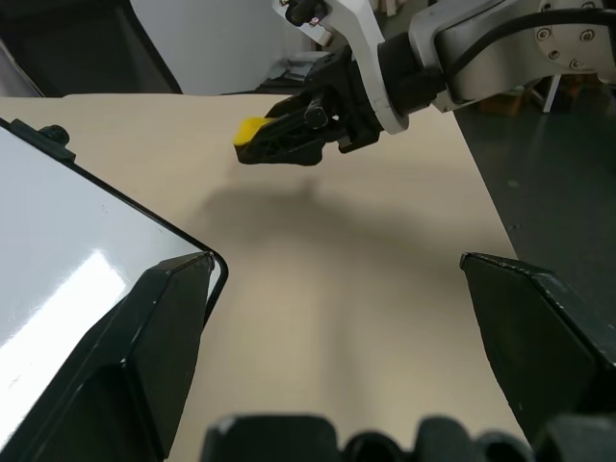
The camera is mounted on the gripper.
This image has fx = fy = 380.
1. Next: depth of the surface at (297, 199) minus depth of the surface at (363, 113).
(1) 7.3 cm (2) 3.9 cm
1
2. Say the depth of the surface at (355, 243).
(1) 26.0 cm (2) 167.2 cm (3) 48.4 cm (4) 89.9 cm
1
3. Q: distance between the surface at (394, 397) and the surface at (379, 269)?
(1) 5.0 cm (2) 8.7 cm
2
4. What distance is the surface at (148, 346) from the camera at?
(1) 6.3 cm (2) 4.0 cm (3) 2.6 cm (4) 10.0 cm
1
5. Is it the case that the surface at (379, 269) lies farther from the camera than the surface at (394, 397)?
(1) Yes (2) No
1
6. Distance of the surface at (555, 59) relative to the surface at (363, 113)?
(1) 34.6 cm (2) 10.2 cm (3) 63.7 cm (4) 18.8 cm
2
7. What is the distance between the camera and the surface at (555, 59)?
(1) 38.5 cm (2) 18.4 cm
2
